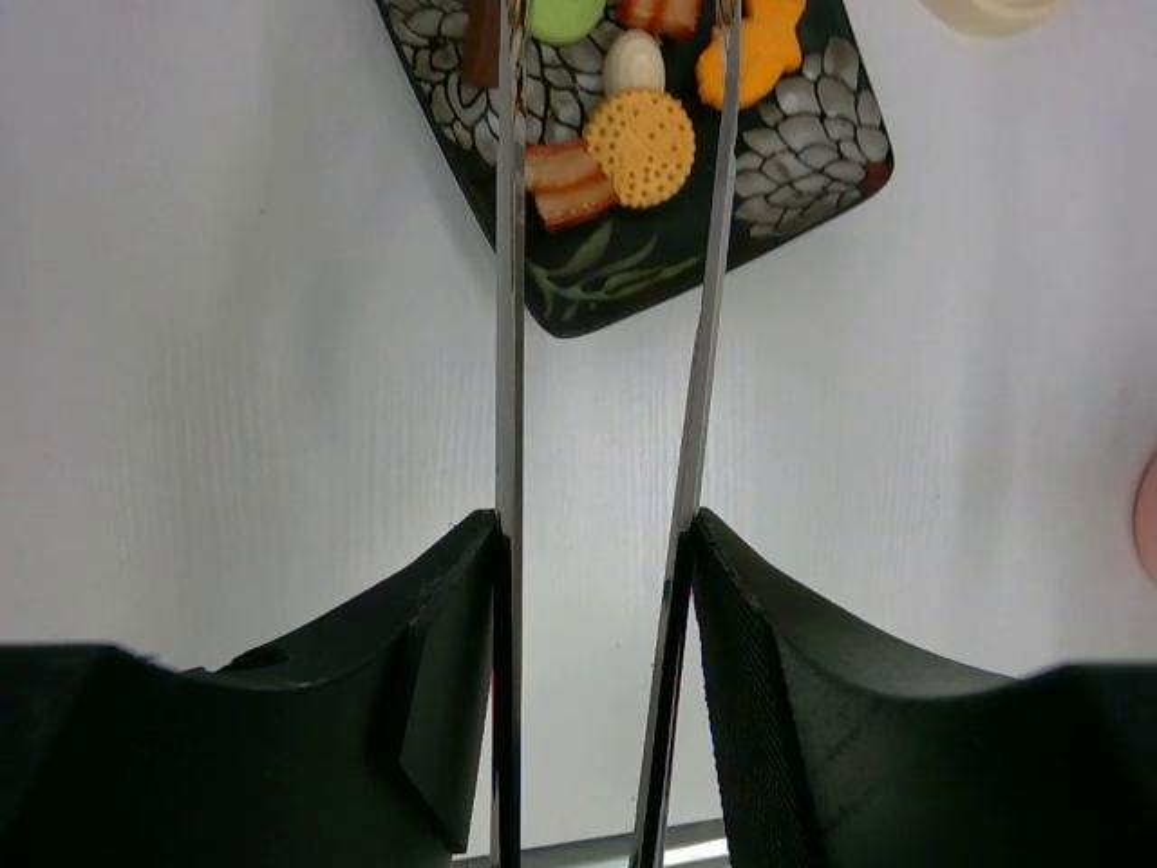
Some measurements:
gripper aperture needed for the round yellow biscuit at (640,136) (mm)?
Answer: roughly 42 mm
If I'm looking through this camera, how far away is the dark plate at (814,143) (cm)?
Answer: roughly 32.9 cm
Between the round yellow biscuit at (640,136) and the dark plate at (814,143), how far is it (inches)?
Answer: roughly 3.6 in
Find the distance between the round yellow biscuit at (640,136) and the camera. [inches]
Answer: roughly 11.6 in
